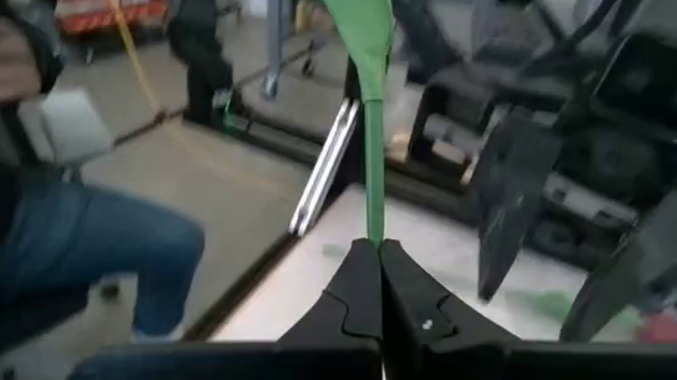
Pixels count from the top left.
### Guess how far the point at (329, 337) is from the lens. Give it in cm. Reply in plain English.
The distance between the lens and the point at (329, 337) is 5.8 centimeters.

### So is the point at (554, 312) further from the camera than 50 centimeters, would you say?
No.

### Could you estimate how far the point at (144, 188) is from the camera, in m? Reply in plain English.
The z-distance from the camera to the point at (144, 188) is 1.765 meters.

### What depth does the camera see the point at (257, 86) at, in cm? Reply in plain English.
The point at (257, 86) has a depth from the camera of 264.9 centimeters.

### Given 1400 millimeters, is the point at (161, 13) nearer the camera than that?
No.

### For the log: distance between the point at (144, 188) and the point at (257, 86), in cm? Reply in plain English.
Taking depth into account, the point at (144, 188) and the point at (257, 86) are 116.2 centimeters apart.

